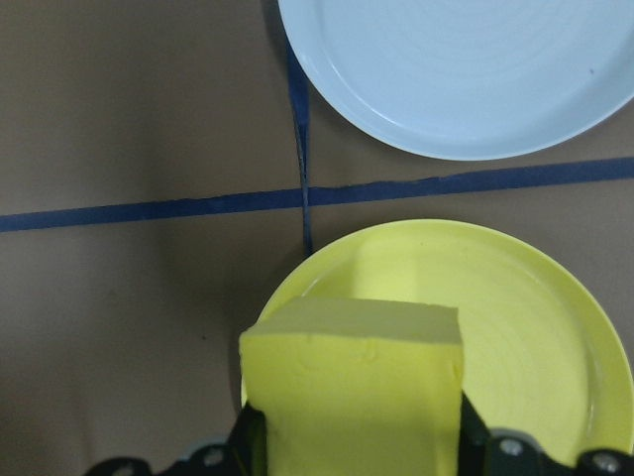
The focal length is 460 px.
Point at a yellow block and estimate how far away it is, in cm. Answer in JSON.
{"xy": [353, 383], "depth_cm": 12.7}
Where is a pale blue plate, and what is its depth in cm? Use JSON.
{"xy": [455, 69], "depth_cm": 22.2}
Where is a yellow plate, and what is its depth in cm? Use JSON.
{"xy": [555, 326], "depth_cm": 22.7}
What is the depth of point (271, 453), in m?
0.13
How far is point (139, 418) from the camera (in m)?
0.28
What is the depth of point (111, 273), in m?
0.27
